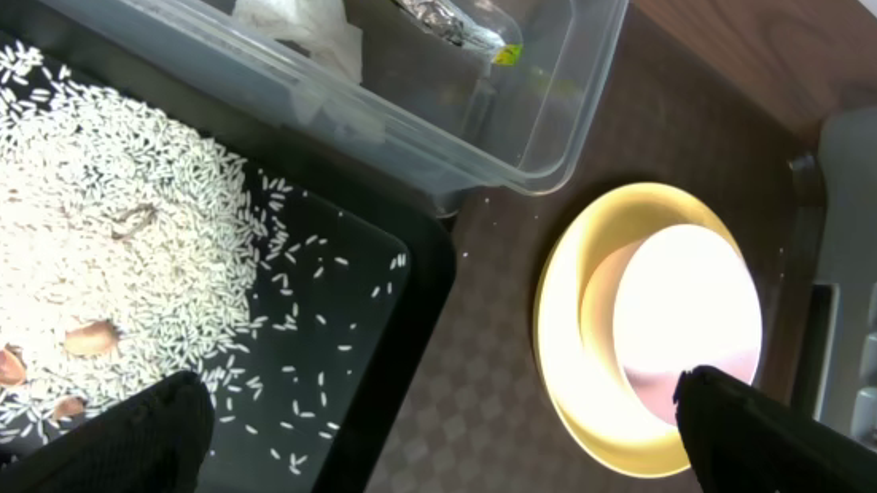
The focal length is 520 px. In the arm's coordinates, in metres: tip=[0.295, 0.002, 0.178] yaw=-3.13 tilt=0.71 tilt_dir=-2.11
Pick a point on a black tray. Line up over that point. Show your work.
Black tray: pixel (374, 228)
Where the gripper would land: (288, 323)
Error right in the picture ≈ 0.045 m
Error up in the picture ≈ 0.050 m
Picture right, in the arm's axes = (cos(yaw), sin(yaw)) = (cos(-3.13), sin(-3.13)) = (-1.000, -0.012)
Picture up, in the arm's axes = (-sin(yaw), cos(yaw)) = (0.012, -1.000)
Move = error right · picture right + error up · picture up = 0.045 · (-1.000, -0.012) + 0.050 · (0.012, -1.000) = (-0.044, -0.051) m
Goal = tip + move = (0.295, 0.002) + (-0.044, -0.051) = (0.251, -0.049) m
Length of the move = √((-0.044)² + (-0.051)²) = 0.067 m
Lined up before moving (within 0.02 m)? 0.067 ≥ 0.02, so no
